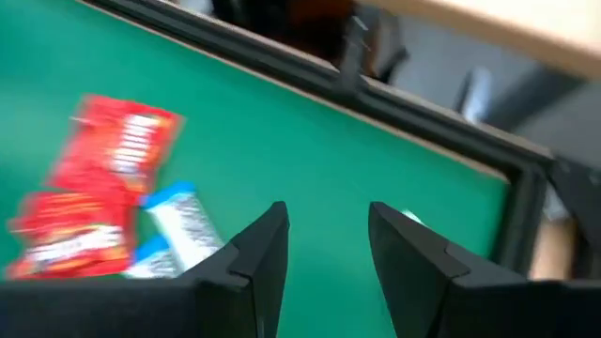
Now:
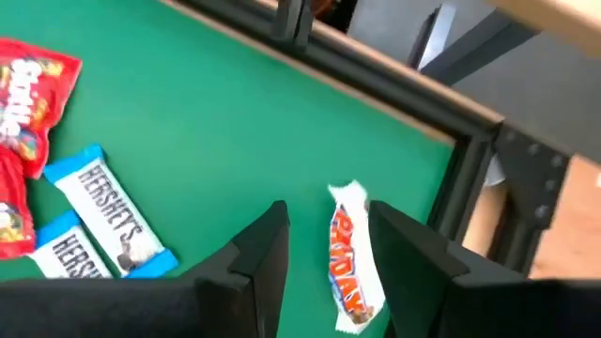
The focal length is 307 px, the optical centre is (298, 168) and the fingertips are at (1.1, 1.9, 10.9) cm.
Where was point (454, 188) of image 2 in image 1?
[512, 220]
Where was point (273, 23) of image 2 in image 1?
[334, 83]
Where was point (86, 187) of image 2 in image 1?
[178, 213]
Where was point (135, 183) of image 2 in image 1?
[219, 218]
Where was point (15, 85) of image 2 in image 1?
[131, 134]
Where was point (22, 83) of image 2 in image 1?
[137, 133]
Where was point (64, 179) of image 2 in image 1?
[160, 207]
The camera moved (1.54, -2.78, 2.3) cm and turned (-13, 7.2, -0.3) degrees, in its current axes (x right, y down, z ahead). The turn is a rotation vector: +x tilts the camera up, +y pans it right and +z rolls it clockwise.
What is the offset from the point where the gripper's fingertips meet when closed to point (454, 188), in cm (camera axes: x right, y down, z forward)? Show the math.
Same point in image 1: (512, 220)
Lens distortion: small
Without the rotation = (512, 220) rotated by (13, -7.2, 0.3) degrees = (457, 149)
Shift in y = 149 − 188 = -39 px
Pixels from centre = 149 − 168 = -19 px
Depth = (focal length × move down − pixels from centre × move ahead) ÷ shift = (307 × (-2.78) − (-19) × 2.3) ÷ (-39) = (-853.46 − (-43.7)) ÷ (-39) = -809.76 ÷ (-39) = 20.8 cm
Right of the camera = (x − centre x) × depth ÷ focal length = (454 − 298) × 20.8 ÷ 307 = 10.6 cm
Down from the camera = (y − centre y) × depth ÷ focal length = (188 − 168) × 20.8 ÷ 307 = 1.4 cm
From the fingertips = (right, down, depth) − fingertips = (10.6, 1.4, 20.8) − (1.1, 1.9, 10.9) = (9.5, -0.5, 9.9) cm
If I closed now, would that point be between the fingertips? no
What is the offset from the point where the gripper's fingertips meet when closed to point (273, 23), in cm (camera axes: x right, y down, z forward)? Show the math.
Same point in image 1: (334, 83)
Lens distortion: small
Without the rotation = (334, 83) rotated by (13, -7.2, 0.3) degrees = (297, 2)
Shift in x = 297 − 273 = 24 px
Pixels from centre = 297 − 298 = -1 px
Depth = (focal length × move right − pixels from centre × move ahead) ÷ shift = (307 × 1.54 − (-1) × 2.3) ÷ 24 = (472.78 − (-2.3)) ÷ 24 = 475.08 ÷ 24 = 19.8 cm
Right of the camera = (x − centre x) × depth ÷ focal length = (273 − 298) × 19.8 ÷ 307 = -1.6 cm
Down from the camera = (y − centre y) × depth ÷ focal length = (23 − 168) × 19.8 ÷ 307 = -9.4 cm
From the fingertips = (right, down, depth) − fingertips = (-1.6, -9.4, 19.8) − (1.1, 1.9, 10.9) = (-2.7, -11.3, 8.9) cm
If I closed now, would that point be between the fingertips? no
